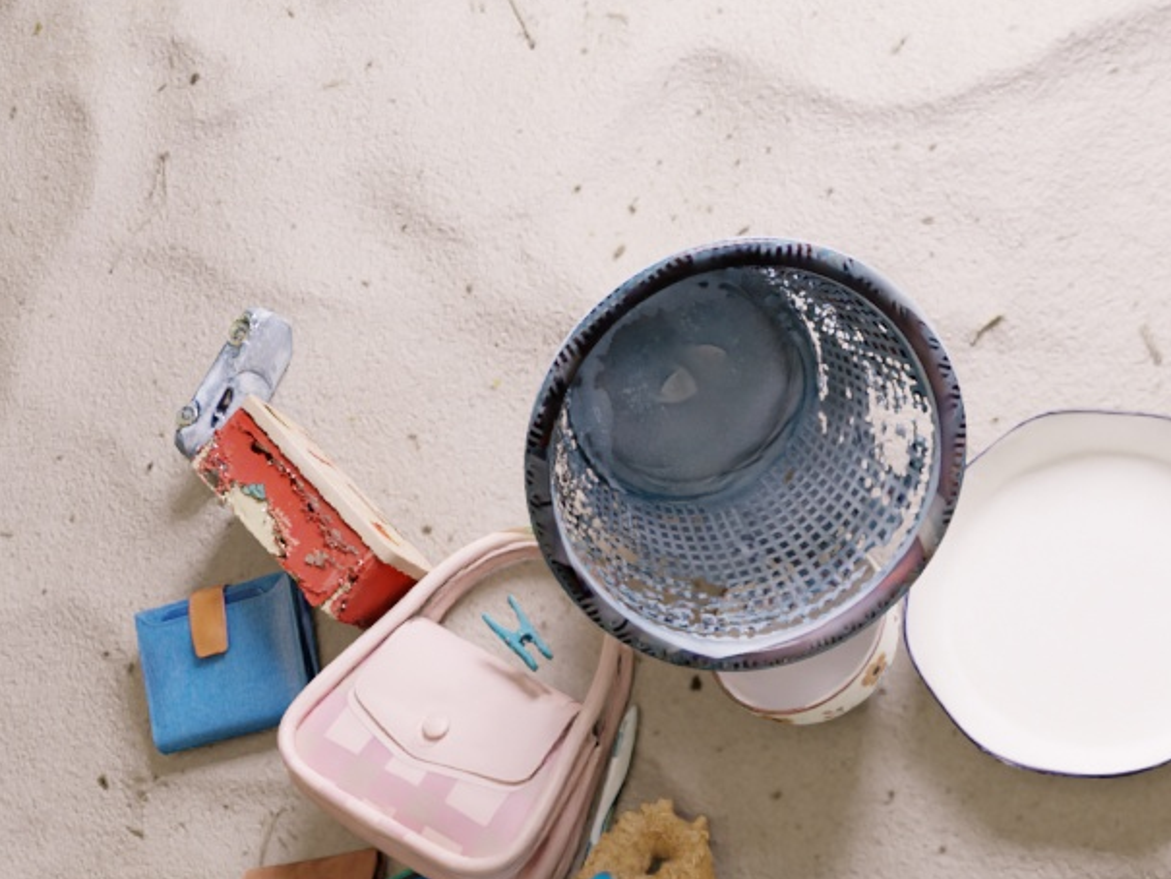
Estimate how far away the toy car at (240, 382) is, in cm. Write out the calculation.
Edges: (276, 314), (188, 460)
True size: about 12.0 cm
Apparent size = sqrt((276 - 188)^2 + (460 - 314)^2) = 170 px
Focal length: about 1780 px
Depth = focal length * true size / apparent size = 1780 * 12.0 / 170 = 125.6 cm
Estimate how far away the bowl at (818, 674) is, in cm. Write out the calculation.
Edges: (717, 683), (900, 609)
True size: about 11.5 cm
Apparent size = sqrt((900 - 717)^2 + (683 - 609)^2) = 197 px
Depth = focal length * true size / apparent size = 1780 * 11.5 / 197 = 103.9 cm
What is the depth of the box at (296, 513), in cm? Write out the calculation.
Edges: (218, 429), (391, 607)
True size: about 16.6 cm
Apparent size = sqrt((391 - 218)^2 + (607 - 429)^2) = 248 px
Depth = focal length * true size / apparent size = 1780 * 16.6 / 248 = 119.1 cm
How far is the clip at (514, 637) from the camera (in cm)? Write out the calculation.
Edges: (506, 597), (552, 657)
True size: about 4.7 cm
Apparent size = sqrt((552 - 506)^2 + (657 - 597)^2) = 76 px
Depth = focal length * true size / apparent size = 1780 * 4.7 / 76 = 110.1 cm
